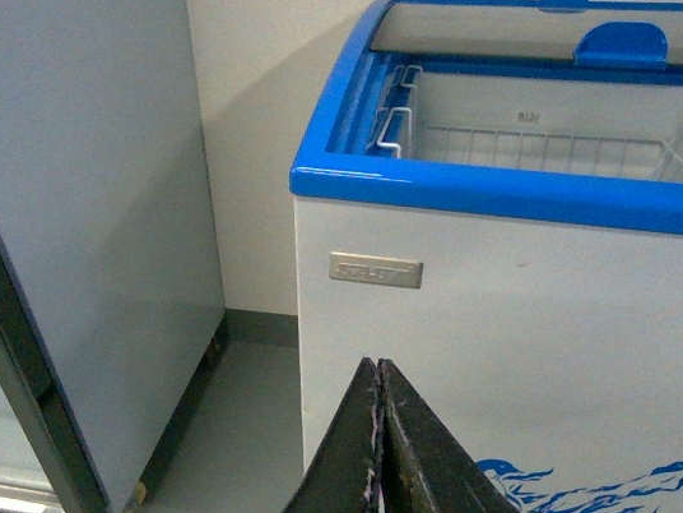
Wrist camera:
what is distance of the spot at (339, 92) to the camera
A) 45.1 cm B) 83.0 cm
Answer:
A
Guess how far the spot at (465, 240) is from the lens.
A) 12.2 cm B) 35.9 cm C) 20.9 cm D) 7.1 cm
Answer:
B
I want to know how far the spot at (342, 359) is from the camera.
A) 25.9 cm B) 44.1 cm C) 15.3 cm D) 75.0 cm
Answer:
B
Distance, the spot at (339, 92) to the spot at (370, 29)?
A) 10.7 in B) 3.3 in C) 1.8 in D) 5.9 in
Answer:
D
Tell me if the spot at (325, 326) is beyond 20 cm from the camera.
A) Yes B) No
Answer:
A
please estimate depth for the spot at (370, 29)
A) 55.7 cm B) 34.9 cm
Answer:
A
